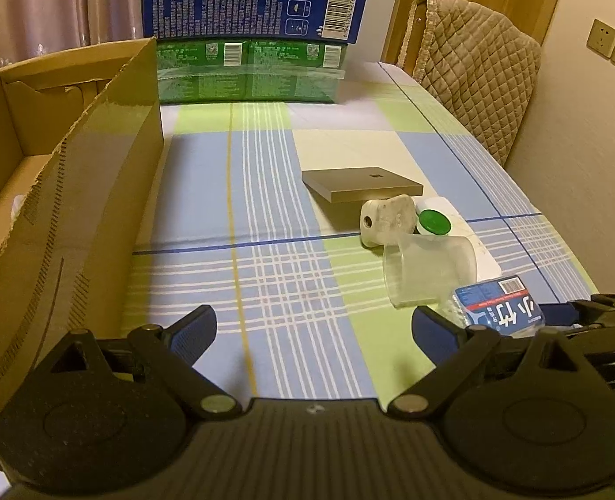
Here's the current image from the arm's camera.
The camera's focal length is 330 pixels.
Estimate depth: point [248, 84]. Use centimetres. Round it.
39 centimetres
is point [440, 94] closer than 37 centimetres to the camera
no
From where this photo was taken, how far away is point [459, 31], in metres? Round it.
0.52 metres
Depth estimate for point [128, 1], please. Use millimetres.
870 millimetres
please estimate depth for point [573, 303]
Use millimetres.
192 millimetres
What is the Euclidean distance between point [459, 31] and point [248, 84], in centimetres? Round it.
47 centimetres
